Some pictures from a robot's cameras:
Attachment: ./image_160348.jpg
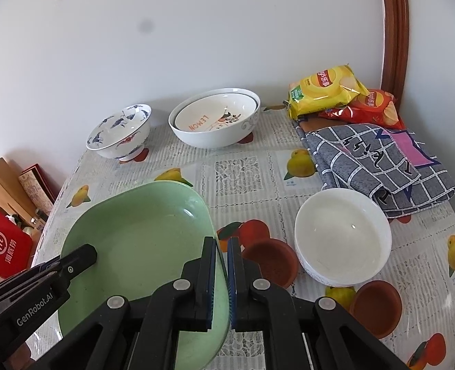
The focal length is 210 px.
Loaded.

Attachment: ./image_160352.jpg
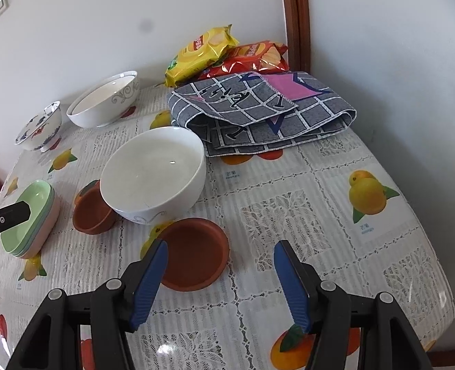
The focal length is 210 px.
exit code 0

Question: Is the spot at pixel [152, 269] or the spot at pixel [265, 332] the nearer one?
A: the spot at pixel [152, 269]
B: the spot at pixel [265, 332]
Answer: A

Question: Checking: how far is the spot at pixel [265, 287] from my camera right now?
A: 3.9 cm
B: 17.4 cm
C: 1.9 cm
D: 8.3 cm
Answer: B

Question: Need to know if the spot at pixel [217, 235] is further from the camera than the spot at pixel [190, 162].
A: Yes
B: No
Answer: B

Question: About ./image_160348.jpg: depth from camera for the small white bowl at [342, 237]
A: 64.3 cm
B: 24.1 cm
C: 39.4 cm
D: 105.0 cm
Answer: B

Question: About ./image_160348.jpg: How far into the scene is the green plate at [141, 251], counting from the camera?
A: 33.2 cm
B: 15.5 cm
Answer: B

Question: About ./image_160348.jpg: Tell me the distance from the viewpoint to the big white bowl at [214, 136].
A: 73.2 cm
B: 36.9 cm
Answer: B

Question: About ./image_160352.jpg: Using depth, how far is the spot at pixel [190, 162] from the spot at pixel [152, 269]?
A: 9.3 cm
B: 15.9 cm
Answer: B

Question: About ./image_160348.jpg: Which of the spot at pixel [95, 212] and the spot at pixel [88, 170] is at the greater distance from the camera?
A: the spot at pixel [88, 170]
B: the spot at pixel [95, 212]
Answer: A

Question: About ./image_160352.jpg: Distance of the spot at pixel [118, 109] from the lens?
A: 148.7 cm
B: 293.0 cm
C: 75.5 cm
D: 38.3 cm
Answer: D

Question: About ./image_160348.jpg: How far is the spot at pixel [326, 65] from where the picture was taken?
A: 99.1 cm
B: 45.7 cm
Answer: B

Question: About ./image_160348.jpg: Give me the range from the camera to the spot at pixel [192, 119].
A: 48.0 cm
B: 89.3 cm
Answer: A

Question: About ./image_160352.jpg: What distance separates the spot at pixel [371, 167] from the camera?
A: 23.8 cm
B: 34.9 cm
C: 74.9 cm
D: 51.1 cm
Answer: A

